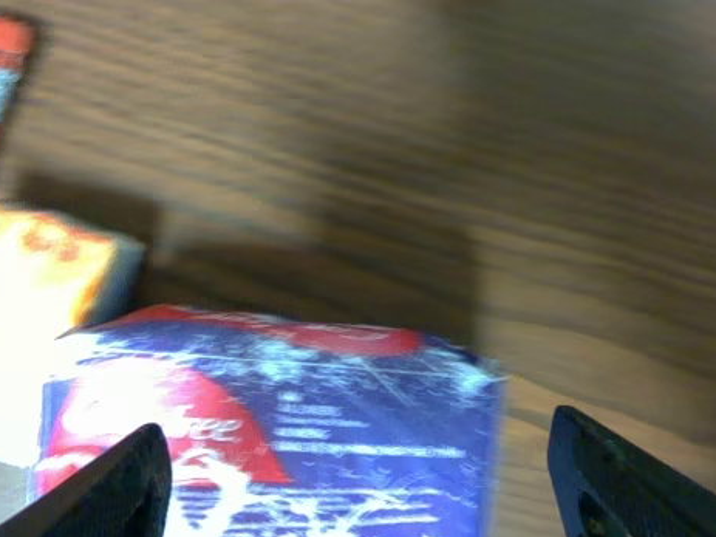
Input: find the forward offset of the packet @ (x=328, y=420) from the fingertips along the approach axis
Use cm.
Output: Around 2.6 centimetres to go.
